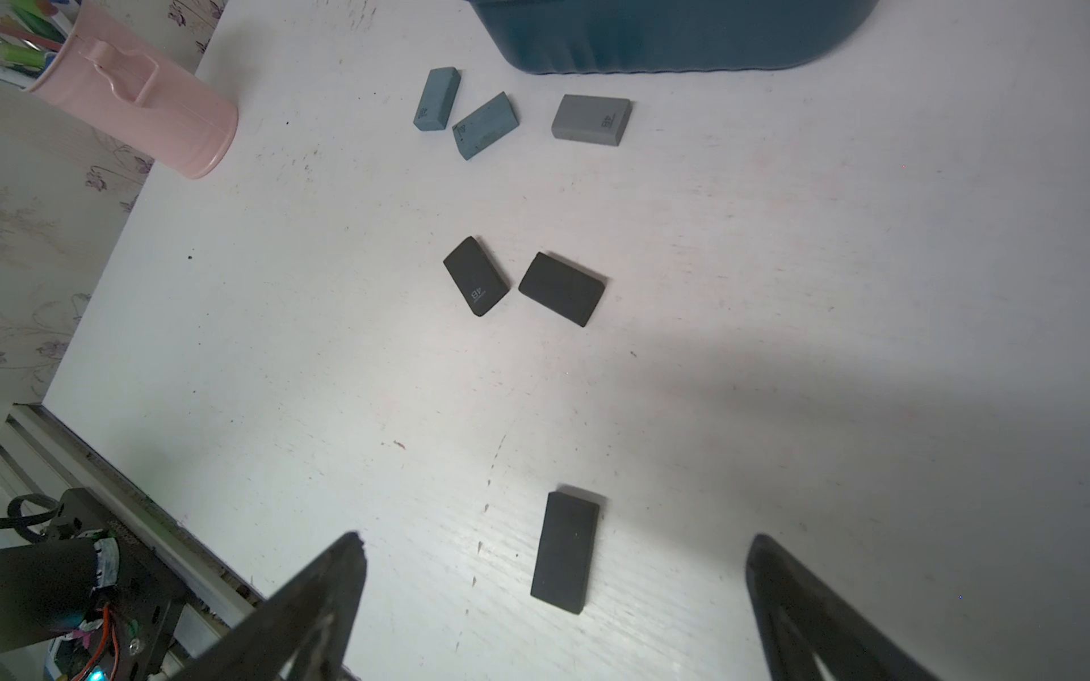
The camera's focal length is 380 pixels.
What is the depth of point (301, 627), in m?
0.073
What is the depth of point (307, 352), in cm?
28.8
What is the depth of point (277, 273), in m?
0.324
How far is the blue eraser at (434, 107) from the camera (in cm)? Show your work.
True size ~ 4.9 cm
Edges: (427, 131), (447, 67)
Size in the image = sqrt((447 - 427)**2 + (131 - 67)**2) = 67 px
Distance = focal length * true size / size in the image = 380 * 4.9 / 67 = 27.8 cm
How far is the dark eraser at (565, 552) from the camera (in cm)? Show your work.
True size ~ 2.6 cm
Edges: (538, 547), (591, 557)
Size in the image = sqrt((591 - 538)**2 + (557 - 547)**2) = 54 px
Distance = focal length * true size / size in the image = 380 * 2.6 / 54 = 18.3 cm
